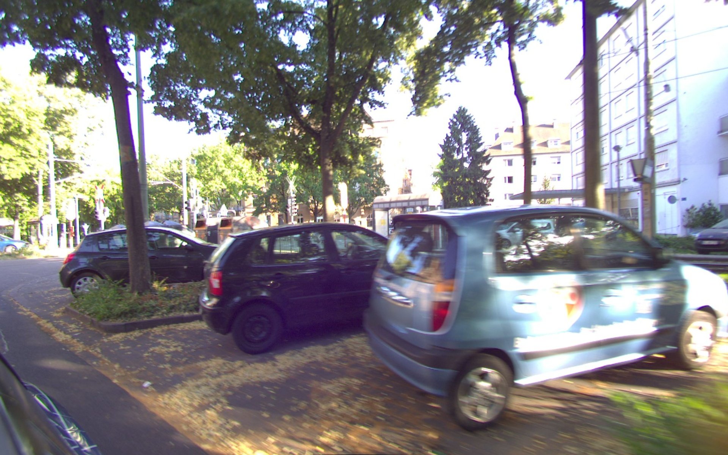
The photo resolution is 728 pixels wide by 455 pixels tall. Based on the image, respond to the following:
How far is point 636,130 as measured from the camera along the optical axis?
3227 centimetres

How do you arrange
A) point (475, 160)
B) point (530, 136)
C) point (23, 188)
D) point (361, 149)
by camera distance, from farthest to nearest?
point (475, 160)
point (23, 188)
point (361, 149)
point (530, 136)

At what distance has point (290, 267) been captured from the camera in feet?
15.0

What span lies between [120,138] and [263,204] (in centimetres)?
5345

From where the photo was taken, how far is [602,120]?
21.5 feet

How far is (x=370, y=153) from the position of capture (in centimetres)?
1105

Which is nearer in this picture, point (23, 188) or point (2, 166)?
point (2, 166)

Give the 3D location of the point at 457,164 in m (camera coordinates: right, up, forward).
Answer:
(10.99, 6.65, 41.94)

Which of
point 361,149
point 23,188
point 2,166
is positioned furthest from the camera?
point 23,188

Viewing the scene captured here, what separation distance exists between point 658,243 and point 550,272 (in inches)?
48.3

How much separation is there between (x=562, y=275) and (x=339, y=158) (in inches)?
347

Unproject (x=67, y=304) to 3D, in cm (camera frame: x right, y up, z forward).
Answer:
(-587, -154, 763)

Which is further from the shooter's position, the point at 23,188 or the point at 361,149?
the point at 23,188

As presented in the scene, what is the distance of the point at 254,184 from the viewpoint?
47.3 metres

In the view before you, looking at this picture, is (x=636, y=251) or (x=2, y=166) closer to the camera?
(x=636, y=251)

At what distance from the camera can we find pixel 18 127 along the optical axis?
25676mm

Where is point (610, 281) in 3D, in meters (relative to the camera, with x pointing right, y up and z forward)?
(1.96, -0.42, 2.94)

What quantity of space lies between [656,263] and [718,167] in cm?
3214

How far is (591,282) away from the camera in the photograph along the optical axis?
285 centimetres

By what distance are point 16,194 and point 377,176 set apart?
3909 centimetres

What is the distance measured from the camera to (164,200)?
57862 mm

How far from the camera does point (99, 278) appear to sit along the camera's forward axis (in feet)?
26.3

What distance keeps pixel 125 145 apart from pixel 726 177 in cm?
3462
